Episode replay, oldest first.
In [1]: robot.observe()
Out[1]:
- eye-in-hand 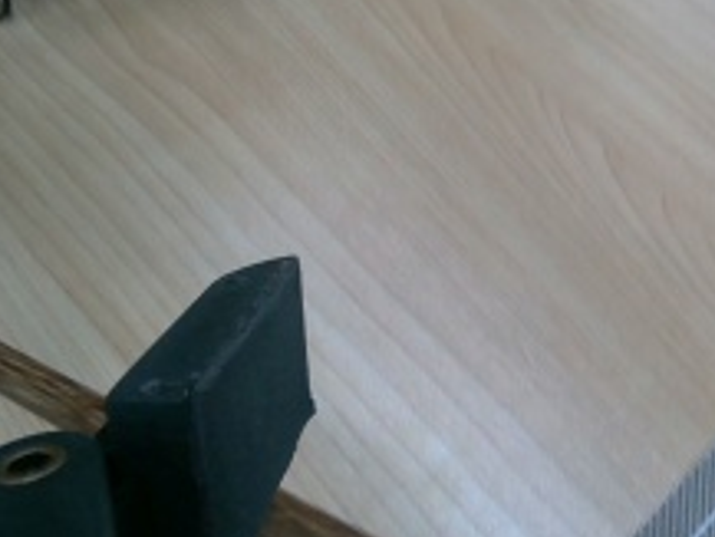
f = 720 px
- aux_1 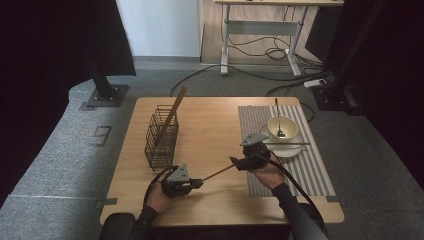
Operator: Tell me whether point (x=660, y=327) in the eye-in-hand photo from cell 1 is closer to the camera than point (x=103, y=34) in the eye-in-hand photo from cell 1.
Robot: yes
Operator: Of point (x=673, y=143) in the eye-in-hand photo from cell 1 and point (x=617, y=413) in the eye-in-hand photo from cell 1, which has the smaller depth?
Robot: point (x=617, y=413) in the eye-in-hand photo from cell 1
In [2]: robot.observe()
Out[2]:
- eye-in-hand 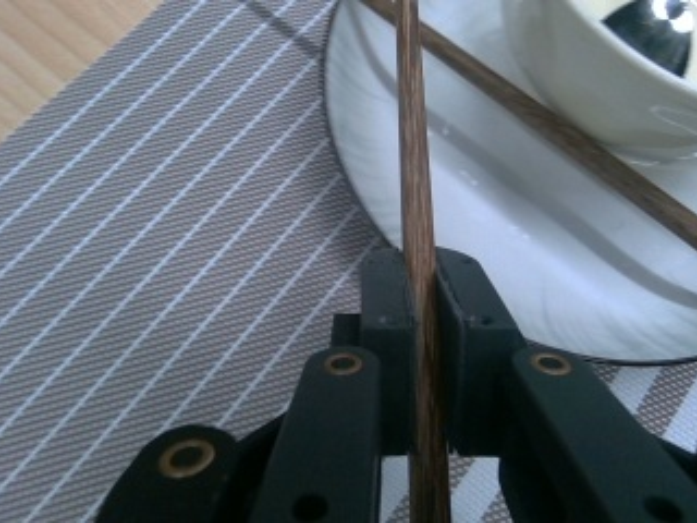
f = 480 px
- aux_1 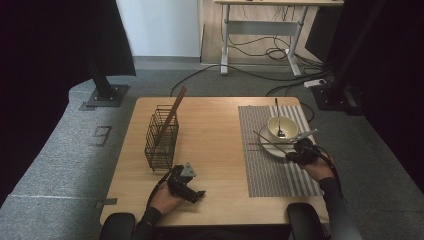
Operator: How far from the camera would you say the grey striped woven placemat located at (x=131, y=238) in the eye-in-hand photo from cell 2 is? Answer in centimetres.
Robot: 16.7 centimeters
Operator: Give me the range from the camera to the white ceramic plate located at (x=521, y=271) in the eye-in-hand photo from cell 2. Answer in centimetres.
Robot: 15.5 centimeters
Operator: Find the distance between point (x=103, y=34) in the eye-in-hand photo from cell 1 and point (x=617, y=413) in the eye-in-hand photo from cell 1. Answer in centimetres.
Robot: 23.3 centimeters
